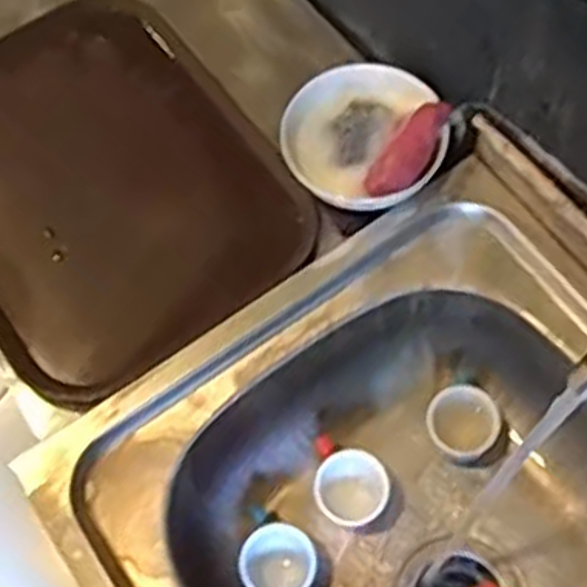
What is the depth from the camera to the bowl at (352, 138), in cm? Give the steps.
Opposite edges: (279, 138), (449, 138)
Real size parallel to the image plane ≈ 15.9 cm
Size in the image = 449 - 279 = 170 px
Focal length ≈ 970 px
Depth = focal length * real size / size in the image = 970 * 15.9 / 170 = 90.7 cm
